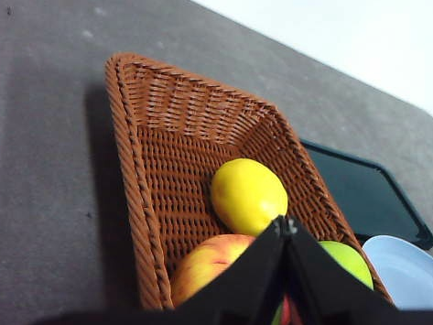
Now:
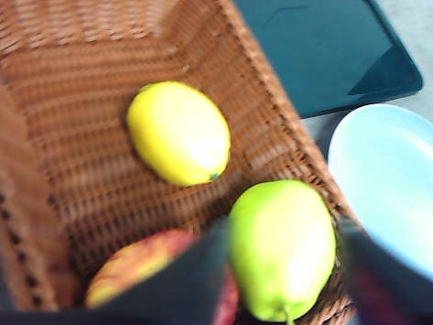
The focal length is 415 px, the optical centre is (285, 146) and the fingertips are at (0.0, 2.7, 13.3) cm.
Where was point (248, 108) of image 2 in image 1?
[299, 200]
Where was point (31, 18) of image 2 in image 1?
[157, 107]
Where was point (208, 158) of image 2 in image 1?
[273, 209]
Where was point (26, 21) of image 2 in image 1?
[153, 107]
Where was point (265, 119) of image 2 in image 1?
[312, 208]
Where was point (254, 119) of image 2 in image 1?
[303, 208]
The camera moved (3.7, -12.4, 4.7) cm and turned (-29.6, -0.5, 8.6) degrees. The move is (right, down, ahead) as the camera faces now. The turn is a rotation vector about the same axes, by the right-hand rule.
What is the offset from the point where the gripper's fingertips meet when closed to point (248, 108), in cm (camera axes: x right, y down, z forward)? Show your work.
Same point in image 1: (299, 200)
Lens distortion: small
With the camera's turn undone = (299, 200) rotated by (29.6, 0.5, -8.6) degrees = (295, -26)
Disparity in y = -26 - 108 = -134 px
Pixels from centre = -26 - 146 = -172 px
Depth = (focal length * move down - pixels from centre * move ahead) / disparity = (415 * (-12.4) - (-172) * 4.7) / (-134) = (-5146 - (-808.4)) / (-134) = -4337.6 / (-134) = 32.4 cm
Right of the camera = (x - centre x) * depth / focal length = (248 - 285) * 32.4 / 415 = -2.9 cm
Down from the camera = (y - centre y) * depth / focal length = (108 - 146) * 32.4 / 415 = -3.0 cm
Offset = (right, down, depth) - fingertips = (-2.9, -3.0, 32.4) - (0.0, 2.7, 13.3) = (-2.9, -5.7, 19.1) cm
Between the fingers? no
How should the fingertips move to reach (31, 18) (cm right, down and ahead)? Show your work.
Same point in image 1: (157, 107)
Lens distortion: small
With the camera's turn undone = (157, 107) rotated by (29.6, 0.5, -8.6) degrees = (113, -117)
Disparity in y = -117 - 18 = -135 px
Pixels from centre = -117 - 146 = -263 px
Depth = (focal length * move down - pixels from centre * move ahead) / disparity = (415 * (-12.4) - (-263) * 4.7) / (-135) = (-5146 - (-1236.1)) / (-135) = -3909.9 / (-135) = 29.0 cm
Right of the camera ~ -17.6 cm
Down from the camera ~ -8.9 cm
Offset = (right, down, depth) - fingertips = (-17.6, -8.9, 29.0) - (0.0, 2.7, 13.3) = (-17.6, -11.6, 15.7) cm
Between the fingers? no
